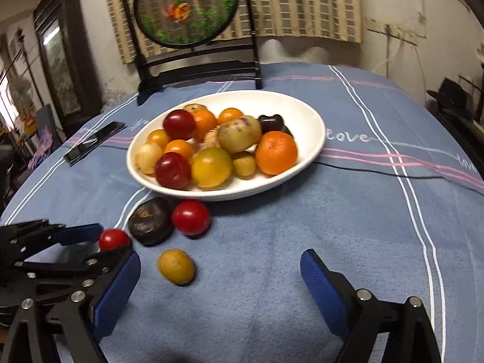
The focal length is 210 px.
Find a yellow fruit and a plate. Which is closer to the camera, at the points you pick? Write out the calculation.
Yellow fruit: at (176, 267), depth: about 13.8 cm
Plate: at (309, 116), depth: about 24.6 cm
Depths: 13.8 < 24.6
Closer: yellow fruit
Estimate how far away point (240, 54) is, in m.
0.971
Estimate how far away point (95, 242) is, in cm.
19.3
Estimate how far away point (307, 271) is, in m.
0.104
